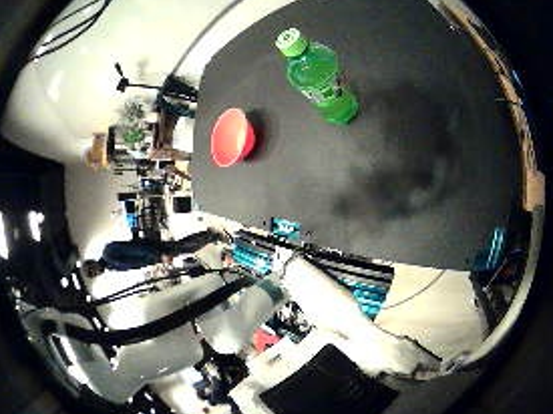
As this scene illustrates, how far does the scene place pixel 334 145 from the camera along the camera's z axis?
31.1 centimetres

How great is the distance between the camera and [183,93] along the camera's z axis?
0.838 metres

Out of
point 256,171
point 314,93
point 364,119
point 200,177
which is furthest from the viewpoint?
point 200,177

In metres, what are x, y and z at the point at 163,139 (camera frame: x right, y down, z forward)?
(-1.058, -0.621, 1.142)

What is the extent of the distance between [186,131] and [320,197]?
1.245 m

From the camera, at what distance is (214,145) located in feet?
1.535

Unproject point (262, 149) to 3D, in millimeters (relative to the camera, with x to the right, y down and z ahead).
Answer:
(-41, -172, 440)

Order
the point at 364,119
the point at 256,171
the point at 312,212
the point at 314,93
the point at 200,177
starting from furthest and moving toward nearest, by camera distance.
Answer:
the point at 200,177
the point at 256,171
the point at 312,212
the point at 364,119
the point at 314,93

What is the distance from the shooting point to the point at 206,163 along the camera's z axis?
64.9 cm

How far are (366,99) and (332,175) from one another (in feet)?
0.613

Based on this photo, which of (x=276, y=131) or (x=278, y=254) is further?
(x=278, y=254)

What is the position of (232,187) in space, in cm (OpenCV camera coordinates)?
(-16.1, -6.9, 54.3)

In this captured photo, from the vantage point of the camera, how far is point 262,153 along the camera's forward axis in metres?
0.442

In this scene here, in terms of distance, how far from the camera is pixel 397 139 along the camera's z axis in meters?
0.233

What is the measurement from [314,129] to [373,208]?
0.219 m

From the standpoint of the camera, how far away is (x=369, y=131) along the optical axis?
0.864 feet

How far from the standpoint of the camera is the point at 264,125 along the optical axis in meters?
0.426

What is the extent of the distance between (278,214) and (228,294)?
0.237 metres

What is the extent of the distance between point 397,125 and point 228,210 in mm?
570

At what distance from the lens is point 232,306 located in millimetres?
296

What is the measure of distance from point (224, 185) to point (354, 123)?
48.4 cm

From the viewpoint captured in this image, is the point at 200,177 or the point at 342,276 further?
the point at 200,177

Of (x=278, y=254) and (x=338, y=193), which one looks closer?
(x=338, y=193)
